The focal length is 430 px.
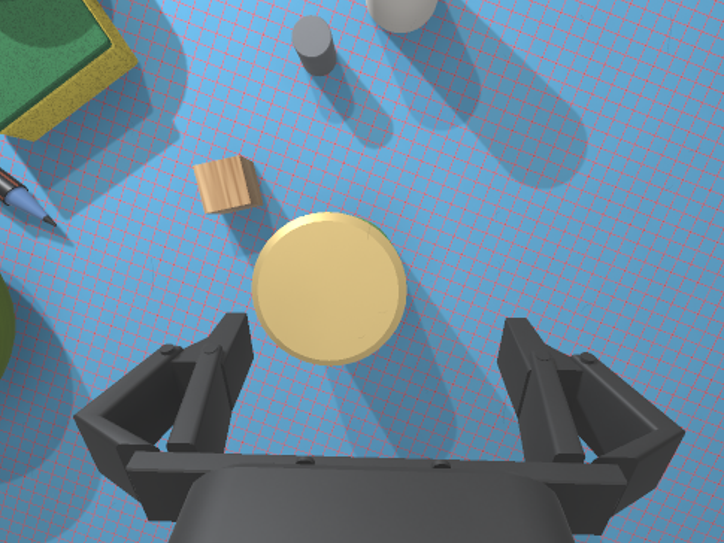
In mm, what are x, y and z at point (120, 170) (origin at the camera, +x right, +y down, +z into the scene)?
(-172, -72, 307)

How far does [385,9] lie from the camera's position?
262 mm

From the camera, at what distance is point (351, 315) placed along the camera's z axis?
0.200 m

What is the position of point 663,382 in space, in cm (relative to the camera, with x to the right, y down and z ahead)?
(21.9, 8.1, 30.9)

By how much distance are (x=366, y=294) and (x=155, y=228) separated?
7.57 inches

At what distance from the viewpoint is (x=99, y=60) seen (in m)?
0.271

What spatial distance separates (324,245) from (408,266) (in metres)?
0.121

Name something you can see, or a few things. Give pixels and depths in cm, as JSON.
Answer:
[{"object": "can", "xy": [329, 288], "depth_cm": 19.9}, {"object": "sponge", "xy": [45, 57], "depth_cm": 26.4}, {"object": "marker", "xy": [11, 191], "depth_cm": 29.6}, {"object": "cylinder", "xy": [314, 45], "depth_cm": 25.9}, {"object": "cube", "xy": [227, 185], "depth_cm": 27.4}]

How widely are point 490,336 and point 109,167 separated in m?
0.299

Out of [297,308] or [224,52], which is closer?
[297,308]

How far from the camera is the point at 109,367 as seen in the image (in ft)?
1.063

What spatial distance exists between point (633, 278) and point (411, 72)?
21.2cm

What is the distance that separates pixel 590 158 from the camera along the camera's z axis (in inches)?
11.57

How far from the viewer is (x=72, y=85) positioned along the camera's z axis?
27.7cm

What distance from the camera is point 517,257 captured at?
303mm

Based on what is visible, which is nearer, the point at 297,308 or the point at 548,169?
the point at 297,308

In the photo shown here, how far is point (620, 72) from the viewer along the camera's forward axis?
28.7cm
